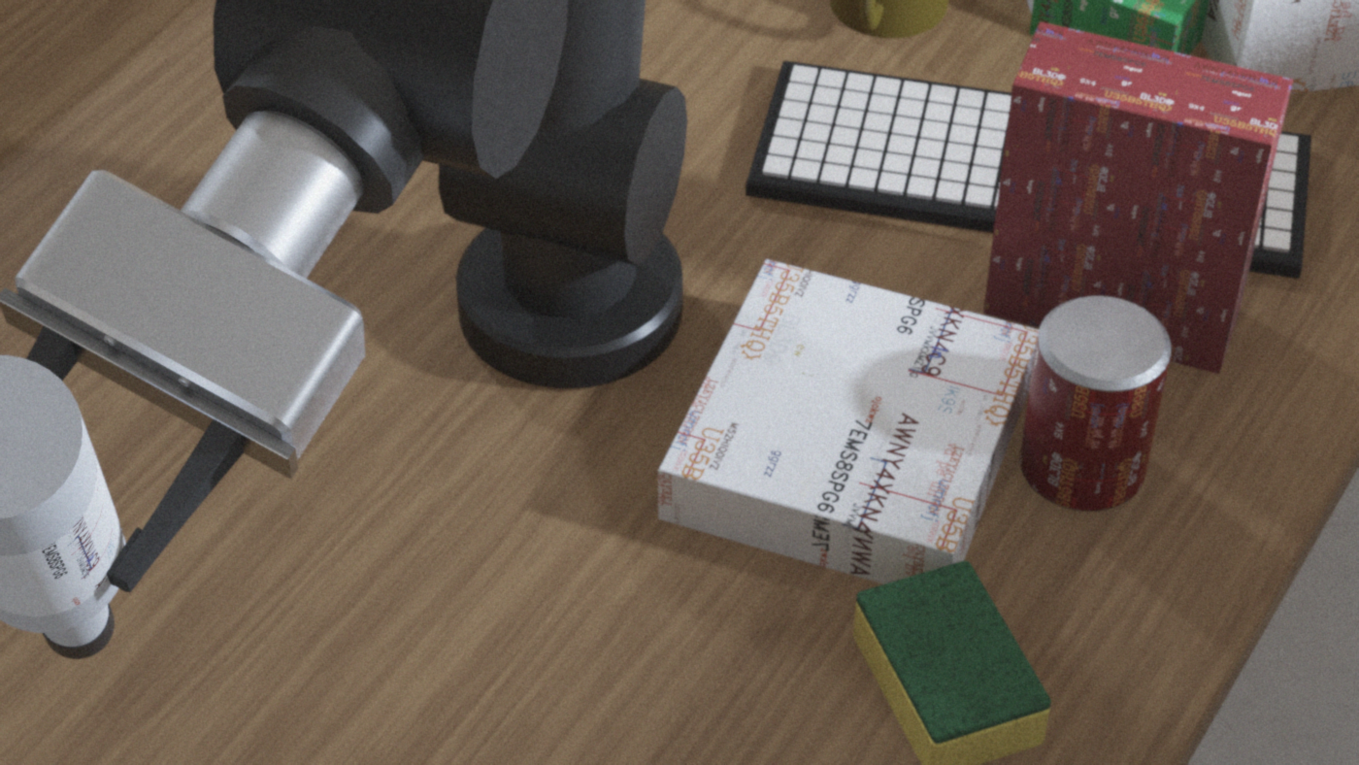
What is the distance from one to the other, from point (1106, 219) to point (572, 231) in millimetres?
316

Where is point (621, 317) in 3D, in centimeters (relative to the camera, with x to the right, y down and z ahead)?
(-3.5, -3.9, 152.3)

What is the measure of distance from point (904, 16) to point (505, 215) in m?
0.420

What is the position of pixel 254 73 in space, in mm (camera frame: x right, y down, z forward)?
(-171, -125, 1015)

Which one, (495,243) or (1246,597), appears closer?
(1246,597)

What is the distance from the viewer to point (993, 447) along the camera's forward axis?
1.439 meters

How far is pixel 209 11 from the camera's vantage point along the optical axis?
1783 millimetres

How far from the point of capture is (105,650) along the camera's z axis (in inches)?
54.78

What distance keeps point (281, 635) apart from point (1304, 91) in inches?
31.55

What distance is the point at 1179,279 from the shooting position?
4.914ft

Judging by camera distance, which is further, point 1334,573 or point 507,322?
point 1334,573

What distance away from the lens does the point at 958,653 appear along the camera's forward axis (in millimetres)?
1344

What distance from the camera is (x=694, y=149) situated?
1.682 metres

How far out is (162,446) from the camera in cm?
149.7

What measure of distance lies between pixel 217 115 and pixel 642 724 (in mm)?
583

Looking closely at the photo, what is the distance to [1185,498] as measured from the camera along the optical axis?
147.1 centimetres

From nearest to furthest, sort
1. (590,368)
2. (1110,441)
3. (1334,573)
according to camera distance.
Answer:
(1110,441), (590,368), (1334,573)
